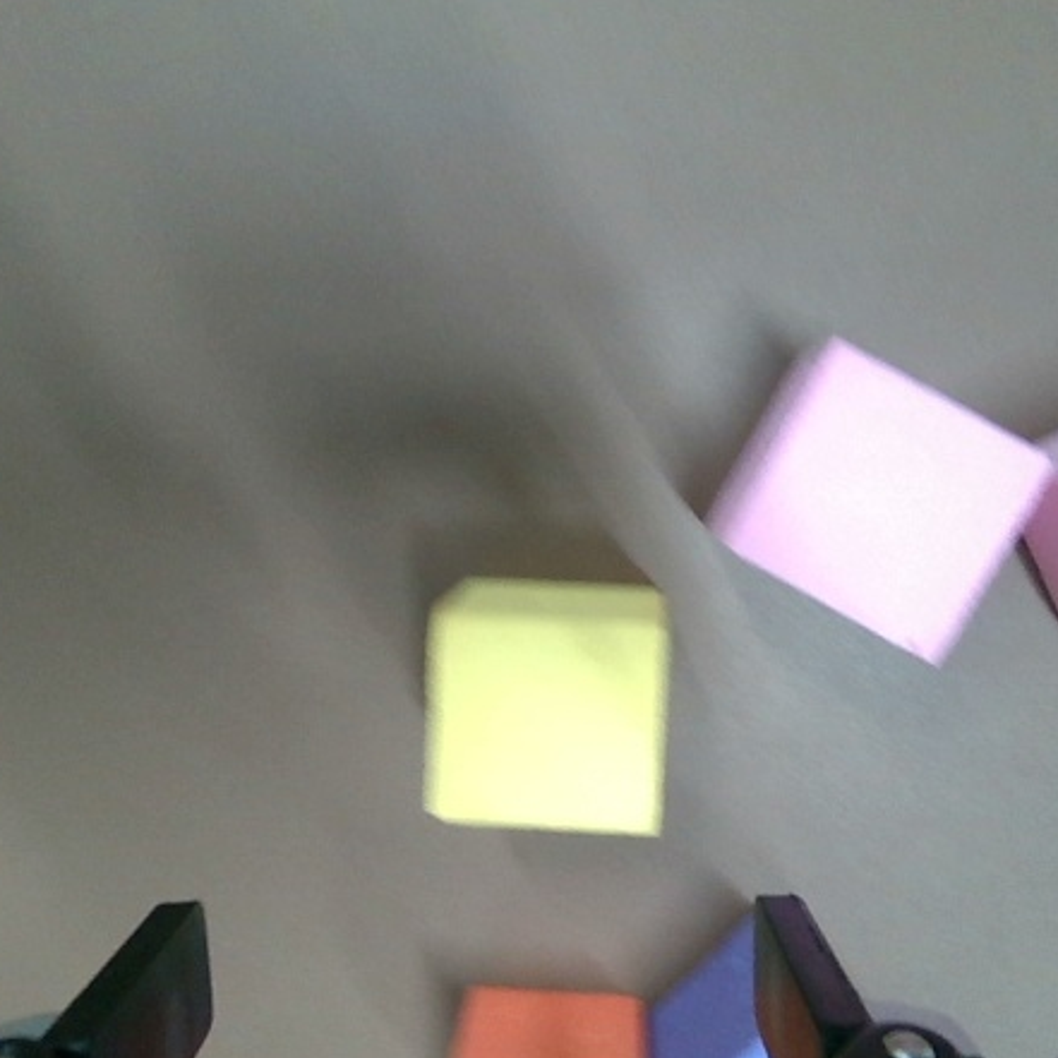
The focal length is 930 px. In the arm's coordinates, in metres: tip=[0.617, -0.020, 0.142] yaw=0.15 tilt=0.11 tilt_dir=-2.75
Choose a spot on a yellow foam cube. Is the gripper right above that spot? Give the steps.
Yellow foam cube: at (548, 670)
Where the gripper would land: (532, 756)
Offset right in the picture ≈ 0.004 m
Offset up in the picture ≈ 0.024 m
Picture right, in the arm's axes = (cos(yaw), sin(yaw)) = (cos(0.15), sin(0.15)) = (0.989, 0.149)
Picture up, in the arm's axes = (-sin(yaw), cos(yaw)) = (-0.149, 0.989)
Move = offset right × picture right + offset up × picture up = 0.004 × (0.989, 0.149) + 0.024 × (-0.149, 0.989) = (0.000, 0.024) m
Target = tip + move = (0.617, -0.020) + (0.000, 0.024) = (0.617, 0.004) m
Distance to move = √(0.000² + 0.024²) = 0.024 m
Lined up (within 0.02 m)? 0.024 ≥ 0.02, so no
